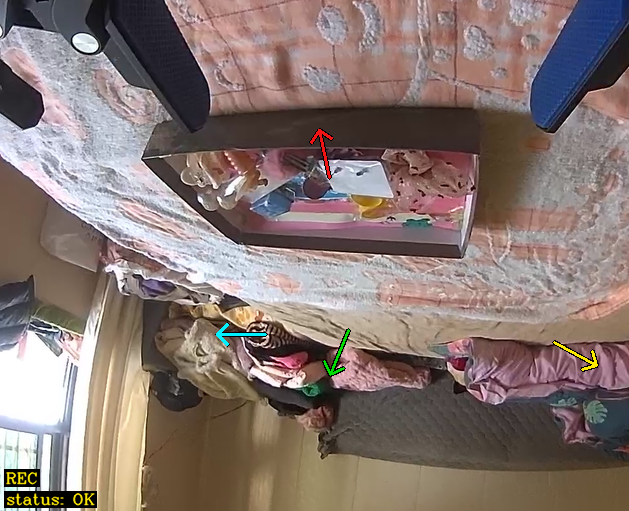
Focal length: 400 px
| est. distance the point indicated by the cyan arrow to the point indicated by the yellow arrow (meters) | 1.680 |
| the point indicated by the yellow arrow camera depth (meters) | 1.100 |
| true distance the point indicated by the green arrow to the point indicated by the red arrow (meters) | 1.826 |
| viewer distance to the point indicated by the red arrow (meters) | 0.290 |
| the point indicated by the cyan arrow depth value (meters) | 1.916 |
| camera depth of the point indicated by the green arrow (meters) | 1.973 |
